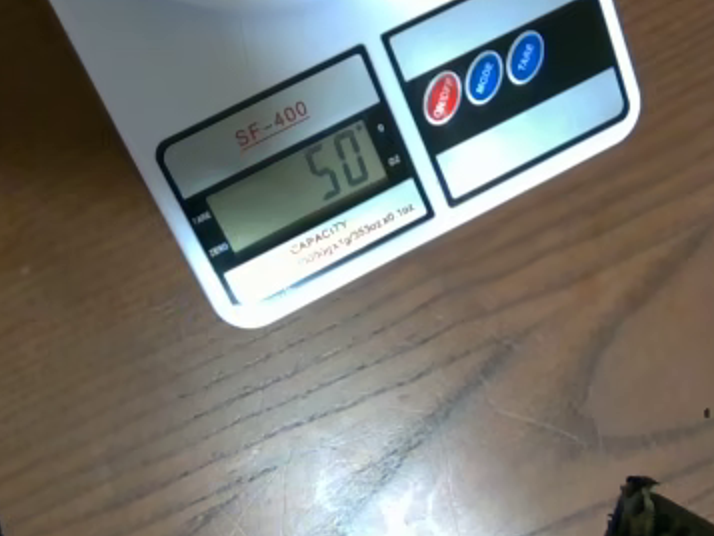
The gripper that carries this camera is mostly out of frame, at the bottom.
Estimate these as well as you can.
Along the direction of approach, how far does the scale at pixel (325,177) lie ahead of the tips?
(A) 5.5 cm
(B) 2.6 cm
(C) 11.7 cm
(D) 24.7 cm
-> C
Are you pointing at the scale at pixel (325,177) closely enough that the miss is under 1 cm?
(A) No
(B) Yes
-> A
